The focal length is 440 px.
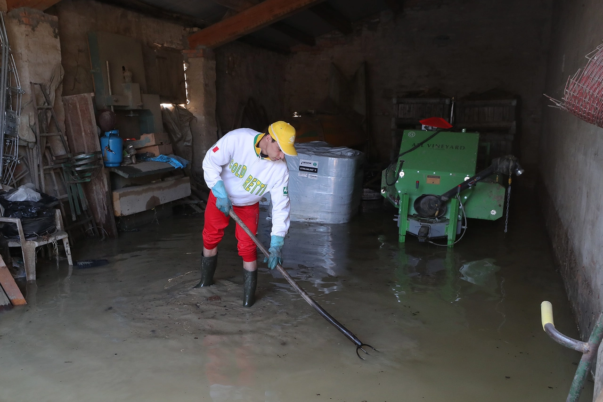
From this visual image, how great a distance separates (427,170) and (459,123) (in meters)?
3.40

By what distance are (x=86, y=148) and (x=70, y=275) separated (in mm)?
1623

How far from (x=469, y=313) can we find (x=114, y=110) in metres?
4.71

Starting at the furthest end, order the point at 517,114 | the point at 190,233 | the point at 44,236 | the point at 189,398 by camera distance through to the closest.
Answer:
the point at 517,114, the point at 190,233, the point at 44,236, the point at 189,398

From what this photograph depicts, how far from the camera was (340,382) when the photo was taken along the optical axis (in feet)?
8.12

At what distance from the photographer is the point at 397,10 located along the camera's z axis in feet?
31.4

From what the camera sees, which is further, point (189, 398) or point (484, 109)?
point (484, 109)

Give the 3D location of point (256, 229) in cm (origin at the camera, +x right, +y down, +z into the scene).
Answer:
(-35, 22, 342)

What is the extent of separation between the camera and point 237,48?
27.3 ft

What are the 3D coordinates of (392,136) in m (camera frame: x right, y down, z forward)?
(1.58, -1.11, 7.67)

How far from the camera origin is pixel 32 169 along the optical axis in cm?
445

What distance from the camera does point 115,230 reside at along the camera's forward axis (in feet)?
16.7

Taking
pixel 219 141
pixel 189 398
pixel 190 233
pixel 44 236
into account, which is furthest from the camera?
pixel 190 233

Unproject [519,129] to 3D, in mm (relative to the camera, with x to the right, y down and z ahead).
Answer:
(4483, -1470, 9094)

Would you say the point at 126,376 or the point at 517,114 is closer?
the point at 126,376

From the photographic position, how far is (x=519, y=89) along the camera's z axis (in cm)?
903

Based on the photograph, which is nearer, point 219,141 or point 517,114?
point 219,141

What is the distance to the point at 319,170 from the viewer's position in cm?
568

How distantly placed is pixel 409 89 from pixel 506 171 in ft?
19.3

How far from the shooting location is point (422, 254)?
4777 mm

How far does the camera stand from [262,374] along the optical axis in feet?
8.32

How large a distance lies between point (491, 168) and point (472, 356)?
2.29m

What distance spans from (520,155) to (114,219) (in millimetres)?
8026
